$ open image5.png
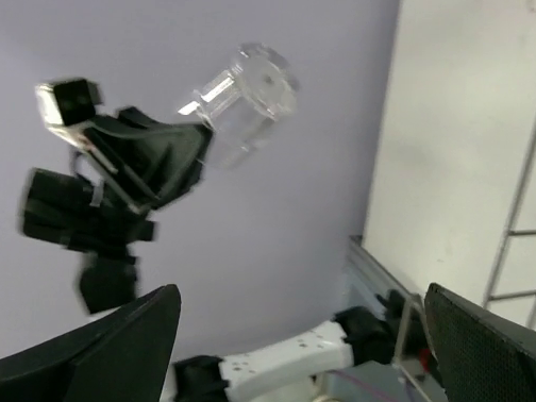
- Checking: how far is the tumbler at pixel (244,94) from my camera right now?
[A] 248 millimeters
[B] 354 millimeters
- B
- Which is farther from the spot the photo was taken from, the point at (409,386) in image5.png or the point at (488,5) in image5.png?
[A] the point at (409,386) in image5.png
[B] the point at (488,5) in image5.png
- A
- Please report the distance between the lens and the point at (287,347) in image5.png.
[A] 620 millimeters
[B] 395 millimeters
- A
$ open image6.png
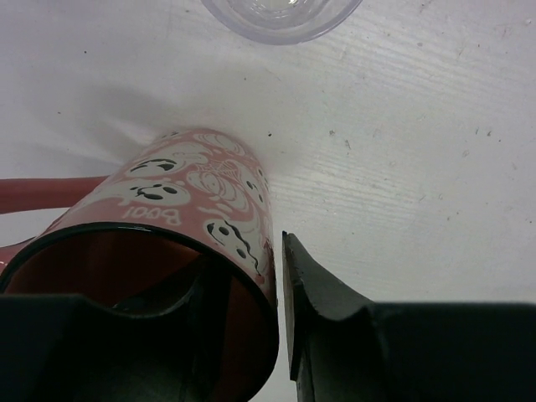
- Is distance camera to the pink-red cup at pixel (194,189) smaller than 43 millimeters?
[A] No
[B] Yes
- A
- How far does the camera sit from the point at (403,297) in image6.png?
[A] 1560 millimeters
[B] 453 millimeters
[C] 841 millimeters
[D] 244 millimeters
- D
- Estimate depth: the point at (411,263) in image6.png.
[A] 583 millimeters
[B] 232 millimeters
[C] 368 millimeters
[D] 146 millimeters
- B
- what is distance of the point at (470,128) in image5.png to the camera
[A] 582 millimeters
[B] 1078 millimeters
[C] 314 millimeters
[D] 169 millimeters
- A
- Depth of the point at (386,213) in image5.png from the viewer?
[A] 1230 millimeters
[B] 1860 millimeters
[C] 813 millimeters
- C
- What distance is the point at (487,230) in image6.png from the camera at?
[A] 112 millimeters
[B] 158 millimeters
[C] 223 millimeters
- C
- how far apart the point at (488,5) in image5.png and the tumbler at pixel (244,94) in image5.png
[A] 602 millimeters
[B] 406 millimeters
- B
